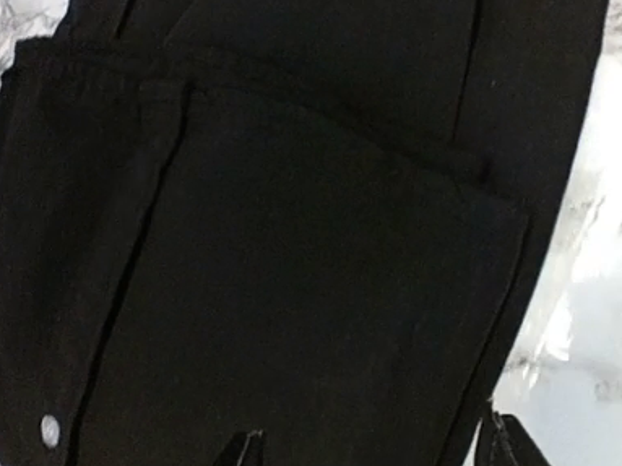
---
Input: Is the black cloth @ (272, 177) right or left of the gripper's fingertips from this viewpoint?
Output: left
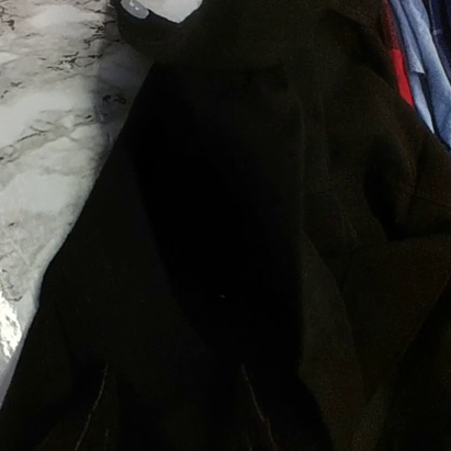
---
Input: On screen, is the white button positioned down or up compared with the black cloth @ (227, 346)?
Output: up
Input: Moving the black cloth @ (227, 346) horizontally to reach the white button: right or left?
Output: left
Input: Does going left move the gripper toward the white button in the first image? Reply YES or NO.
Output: YES
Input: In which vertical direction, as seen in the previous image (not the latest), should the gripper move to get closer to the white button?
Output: down
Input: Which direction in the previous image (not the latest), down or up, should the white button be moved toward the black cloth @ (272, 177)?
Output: up
